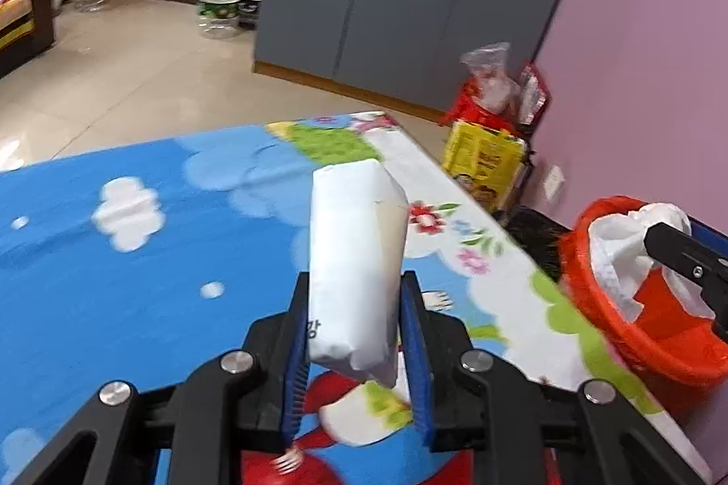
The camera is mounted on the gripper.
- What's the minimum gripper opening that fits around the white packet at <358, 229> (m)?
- It's about 0.026m across.
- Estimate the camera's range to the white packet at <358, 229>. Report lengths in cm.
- The camera is 11.7cm from the white packet at <358, 229>.
